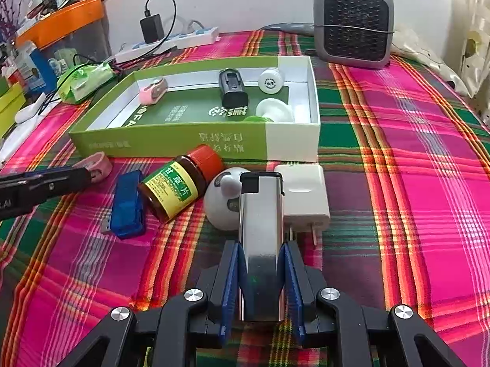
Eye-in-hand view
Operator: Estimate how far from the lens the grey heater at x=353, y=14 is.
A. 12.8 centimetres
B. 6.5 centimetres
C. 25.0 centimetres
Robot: C
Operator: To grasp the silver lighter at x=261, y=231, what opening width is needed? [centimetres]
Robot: 1.8 centimetres.
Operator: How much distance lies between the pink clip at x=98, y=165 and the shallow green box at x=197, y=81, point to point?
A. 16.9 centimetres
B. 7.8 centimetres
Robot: A
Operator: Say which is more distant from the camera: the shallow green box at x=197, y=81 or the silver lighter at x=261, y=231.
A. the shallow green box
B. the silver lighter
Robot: A
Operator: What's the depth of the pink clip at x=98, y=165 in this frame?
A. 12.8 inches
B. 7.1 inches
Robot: B
